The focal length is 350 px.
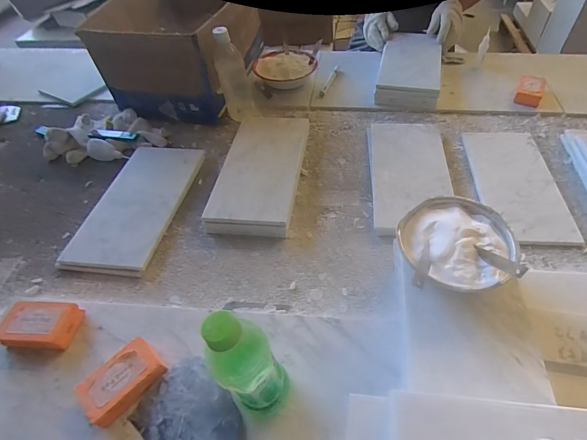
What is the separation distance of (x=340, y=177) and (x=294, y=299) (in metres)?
0.282

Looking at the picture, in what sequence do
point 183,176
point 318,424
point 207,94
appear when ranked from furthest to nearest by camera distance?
point 207,94 → point 183,176 → point 318,424

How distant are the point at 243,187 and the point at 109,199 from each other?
232 millimetres

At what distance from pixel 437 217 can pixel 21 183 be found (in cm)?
78.2

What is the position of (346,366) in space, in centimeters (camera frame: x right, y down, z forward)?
(7.4, 19.9, 46.8)

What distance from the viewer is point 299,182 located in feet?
2.328

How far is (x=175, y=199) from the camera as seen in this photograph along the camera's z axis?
2.256ft

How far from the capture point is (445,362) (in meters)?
0.378

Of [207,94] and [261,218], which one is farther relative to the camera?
[207,94]

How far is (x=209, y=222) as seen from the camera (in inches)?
24.74

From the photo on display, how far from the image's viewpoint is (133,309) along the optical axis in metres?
0.555

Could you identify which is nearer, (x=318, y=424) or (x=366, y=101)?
(x=318, y=424)

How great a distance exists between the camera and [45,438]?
457 mm

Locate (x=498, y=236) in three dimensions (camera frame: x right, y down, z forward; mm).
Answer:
(267, 21, 427)

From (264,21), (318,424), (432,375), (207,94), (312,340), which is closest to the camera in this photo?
(432,375)

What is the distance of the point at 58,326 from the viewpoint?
1.711 ft

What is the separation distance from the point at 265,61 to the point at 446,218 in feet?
2.196

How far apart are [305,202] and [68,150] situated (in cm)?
51.6

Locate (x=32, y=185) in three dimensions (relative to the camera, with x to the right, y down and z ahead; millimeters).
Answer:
(-507, -68, 743)

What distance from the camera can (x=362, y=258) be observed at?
22.90 inches

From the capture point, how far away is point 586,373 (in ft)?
1.353

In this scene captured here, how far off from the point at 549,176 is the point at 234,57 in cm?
68.7

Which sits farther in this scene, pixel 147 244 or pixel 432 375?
pixel 147 244
